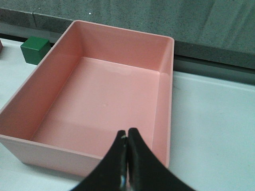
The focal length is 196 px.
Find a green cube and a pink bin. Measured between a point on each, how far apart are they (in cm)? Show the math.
Green cube: pixel (35, 49), depth ≈ 46.5 cm
Pink bin: pixel (79, 155), depth ≈ 24.9 cm
Difference in the image plane ≈ 23.7 cm
Depth difference = 46.5 - 24.9 = 21.6 cm
Total distance = sqrt(difference in the image plane^2 + depth difference^2) = sqrt(23.7^2 + 21.6^2) = 32.1 cm
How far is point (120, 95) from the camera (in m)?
0.453
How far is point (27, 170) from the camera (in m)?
0.319
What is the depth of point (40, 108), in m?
0.372
